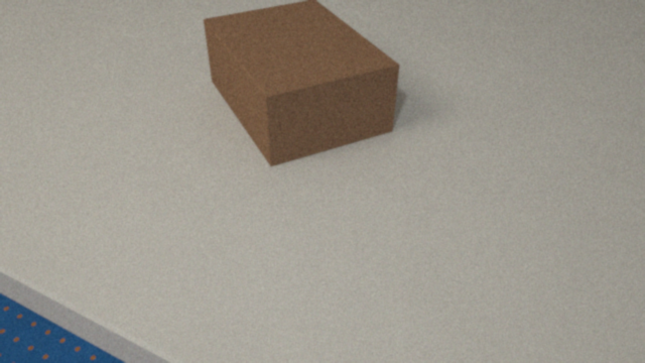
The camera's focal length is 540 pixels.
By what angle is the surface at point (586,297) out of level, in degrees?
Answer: 0
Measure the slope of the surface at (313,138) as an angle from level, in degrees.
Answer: 90
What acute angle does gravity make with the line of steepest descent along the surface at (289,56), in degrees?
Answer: 90
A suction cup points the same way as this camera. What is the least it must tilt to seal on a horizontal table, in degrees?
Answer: 51
